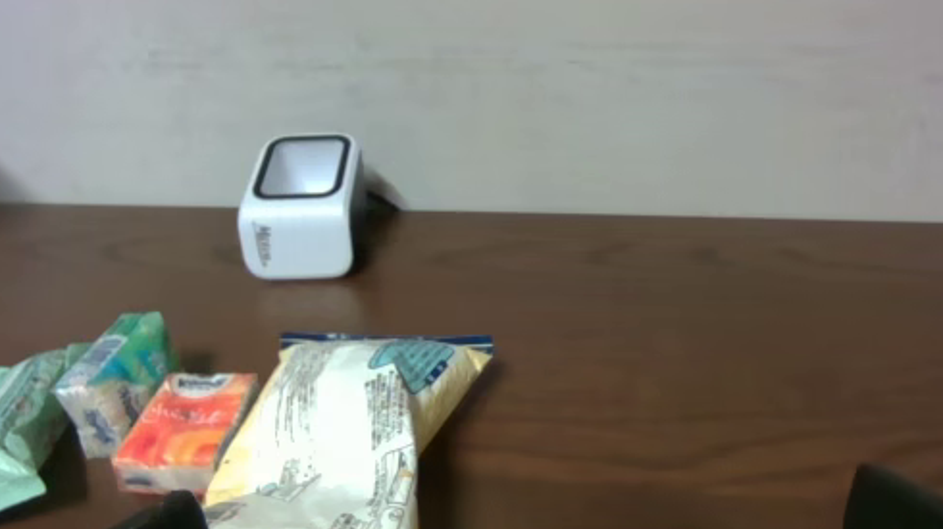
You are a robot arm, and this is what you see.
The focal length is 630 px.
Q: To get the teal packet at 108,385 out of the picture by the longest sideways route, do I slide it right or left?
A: right
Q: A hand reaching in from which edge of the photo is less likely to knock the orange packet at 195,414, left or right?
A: right
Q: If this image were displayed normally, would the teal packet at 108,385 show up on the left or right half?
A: left
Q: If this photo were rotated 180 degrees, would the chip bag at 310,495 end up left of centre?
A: no
